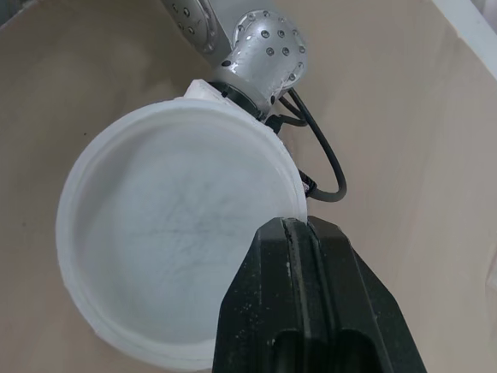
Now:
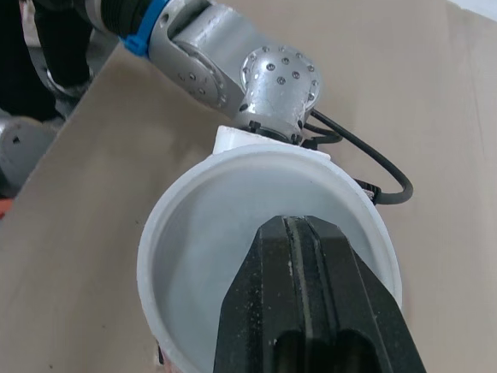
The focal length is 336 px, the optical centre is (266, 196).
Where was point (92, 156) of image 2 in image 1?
[53, 54]
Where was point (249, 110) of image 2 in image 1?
[230, 68]
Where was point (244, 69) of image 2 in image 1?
[239, 26]
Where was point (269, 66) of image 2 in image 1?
[263, 32]
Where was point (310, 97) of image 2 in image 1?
[292, 78]
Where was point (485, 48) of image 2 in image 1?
[461, 81]
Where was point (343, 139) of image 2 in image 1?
[307, 126]
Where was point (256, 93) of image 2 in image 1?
[242, 54]
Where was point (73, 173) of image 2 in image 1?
[27, 64]
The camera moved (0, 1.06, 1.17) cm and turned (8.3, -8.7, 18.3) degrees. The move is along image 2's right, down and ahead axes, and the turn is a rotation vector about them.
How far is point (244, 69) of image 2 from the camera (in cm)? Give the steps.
Same point in image 1: (239, 26)
Lens distortion: small
Without the rotation = (239, 26) rotated by (-8.3, 8.7, -18.3) degrees = (248, 92)
Parallax in y = 92 - 69 = 23 px
Pixels from centre = 92 - 196 = -104 px
Depth = (focal length * move down - pixels from centre * move ahead) / parallax = (336 * 1.06 - (-104) * 1.17) / 23 = (356.16 - (-121.68)) / 23 = 477.84 / 23 = 20.8 cm
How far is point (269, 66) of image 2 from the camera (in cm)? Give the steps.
Same point in image 1: (263, 32)
Lens distortion: small
Without the rotation = (263, 32) rotated by (-8.3, 8.7, -18.3) degrees = (271, 89)
Parallax in y = 89 - 66 = 23 px
Pixels from centre = 89 - 196 = -107 px
Depth = (focal length * move down - pixels from centre * move ahead) / parallax = (336 * 1.06 - (-107) * 1.17) / 23 = (356.16 - (-125.19)) / 23 = 481.35 / 23 = 20.9 cm
